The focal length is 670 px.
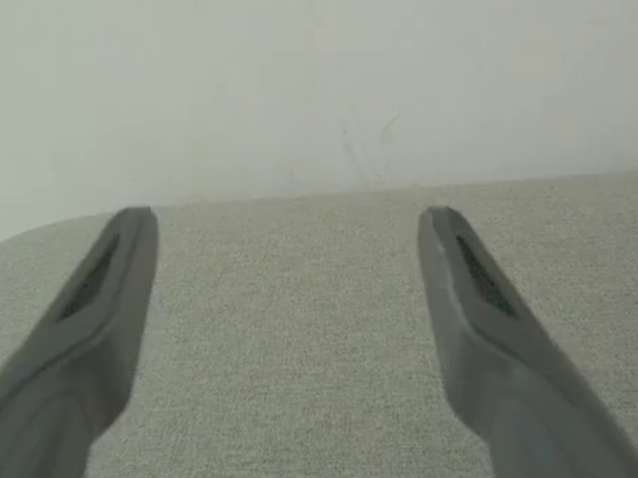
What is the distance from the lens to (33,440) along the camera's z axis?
2.80 inches

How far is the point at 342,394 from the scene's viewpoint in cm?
29.7

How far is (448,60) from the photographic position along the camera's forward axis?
529 millimetres

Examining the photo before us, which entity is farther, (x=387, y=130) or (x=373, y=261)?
(x=387, y=130)

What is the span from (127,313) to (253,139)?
1.638 ft

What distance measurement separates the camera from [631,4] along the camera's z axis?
0.495 m

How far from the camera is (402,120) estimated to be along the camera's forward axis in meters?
0.562

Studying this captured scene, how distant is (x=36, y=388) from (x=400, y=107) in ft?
1.658

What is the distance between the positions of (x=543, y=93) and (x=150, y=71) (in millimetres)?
325

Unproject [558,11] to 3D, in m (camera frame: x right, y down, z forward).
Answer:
(0.186, -0.175, 0.500)

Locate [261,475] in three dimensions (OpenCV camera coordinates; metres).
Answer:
(-0.022, 0.090, 0.274)

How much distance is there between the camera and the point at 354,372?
1.006ft

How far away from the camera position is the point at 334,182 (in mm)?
600

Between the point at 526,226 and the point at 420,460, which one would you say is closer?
the point at 420,460

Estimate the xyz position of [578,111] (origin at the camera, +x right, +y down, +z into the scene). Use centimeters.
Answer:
(21.6, -10.6, 54.9)

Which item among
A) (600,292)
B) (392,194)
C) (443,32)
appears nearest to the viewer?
(600,292)

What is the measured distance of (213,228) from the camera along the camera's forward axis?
1.456 feet

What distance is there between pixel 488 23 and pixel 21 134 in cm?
41.2

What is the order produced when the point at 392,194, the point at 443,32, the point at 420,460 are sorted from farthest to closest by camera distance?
the point at 443,32
the point at 392,194
the point at 420,460

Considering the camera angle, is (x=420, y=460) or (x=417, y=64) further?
(x=417, y=64)

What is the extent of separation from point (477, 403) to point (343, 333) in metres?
0.245

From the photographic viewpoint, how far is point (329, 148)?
22.82 inches

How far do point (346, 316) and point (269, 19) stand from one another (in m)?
0.278
